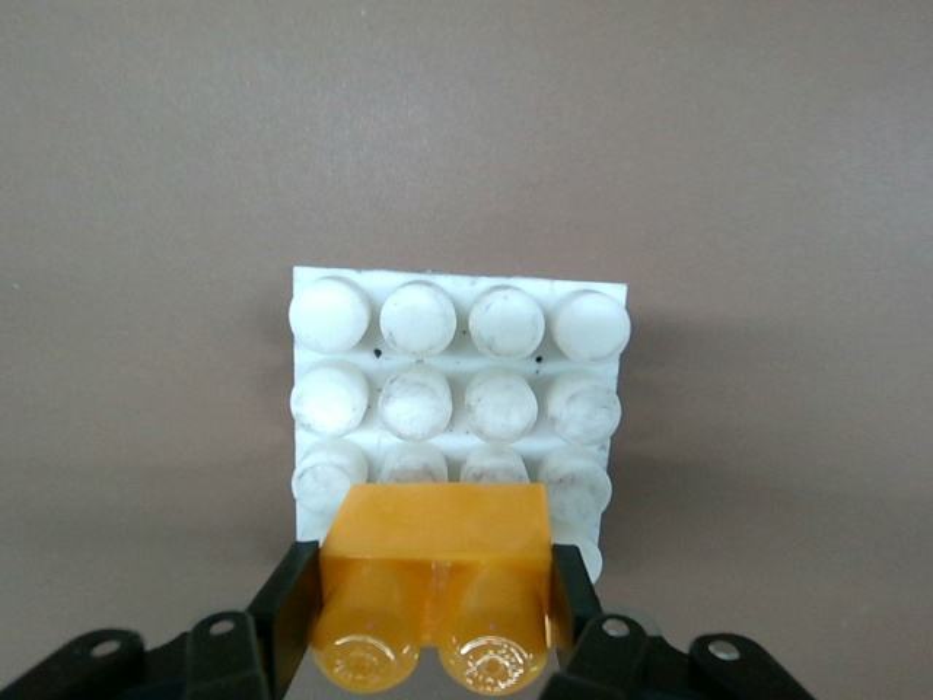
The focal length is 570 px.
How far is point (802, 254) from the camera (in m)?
0.23
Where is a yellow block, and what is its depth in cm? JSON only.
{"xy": [435, 549], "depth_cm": 14.6}
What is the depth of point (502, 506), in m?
0.16
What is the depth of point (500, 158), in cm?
21.1
